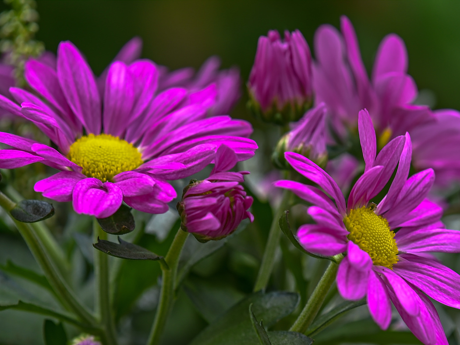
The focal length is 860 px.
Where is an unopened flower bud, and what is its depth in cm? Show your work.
Position in the image: (216, 201)
Edge pixels: (198, 240), (235, 153)
Apparent size = √((235 − 198)² + (240 − 153)²) = 95 px
True size ≈ 1.6 cm
Distance from the camera = focal length × true size / apparent size = 860 × 1.6 / 95 = 14.5 cm
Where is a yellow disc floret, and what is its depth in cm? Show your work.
Position in the image: (104, 155)
Edge pixels: (69, 152), (142, 160)
Apparent size = √((142 − 69)² + (160 − 152)²) = 73 px
True size ≈ 1.4 cm
Distance from the camera = focal length × true size / apparent size = 860 × 1.4 / 73 = 16.5 cm
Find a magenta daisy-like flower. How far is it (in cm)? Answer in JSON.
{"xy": [114, 133], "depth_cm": 17.8}
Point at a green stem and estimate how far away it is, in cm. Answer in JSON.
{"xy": [161, 307], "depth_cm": 16.5}
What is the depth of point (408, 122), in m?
0.19
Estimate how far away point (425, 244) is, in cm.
16.3
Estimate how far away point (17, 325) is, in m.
0.19
